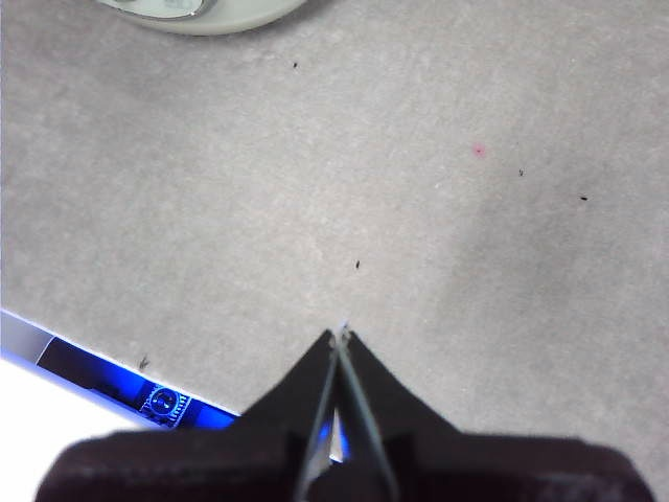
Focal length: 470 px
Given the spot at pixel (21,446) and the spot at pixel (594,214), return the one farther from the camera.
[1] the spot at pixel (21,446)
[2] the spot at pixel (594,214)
2
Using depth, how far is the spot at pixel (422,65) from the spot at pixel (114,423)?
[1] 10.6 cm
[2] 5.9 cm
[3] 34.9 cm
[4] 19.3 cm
3
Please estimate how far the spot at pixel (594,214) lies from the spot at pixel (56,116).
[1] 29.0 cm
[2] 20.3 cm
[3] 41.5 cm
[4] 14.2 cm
3
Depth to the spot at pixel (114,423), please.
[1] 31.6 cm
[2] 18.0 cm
1
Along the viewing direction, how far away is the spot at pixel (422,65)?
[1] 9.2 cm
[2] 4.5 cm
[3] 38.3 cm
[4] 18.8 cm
3
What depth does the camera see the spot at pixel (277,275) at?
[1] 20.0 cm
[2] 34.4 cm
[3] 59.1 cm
2
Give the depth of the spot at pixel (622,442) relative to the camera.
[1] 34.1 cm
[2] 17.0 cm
1
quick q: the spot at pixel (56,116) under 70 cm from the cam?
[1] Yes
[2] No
1
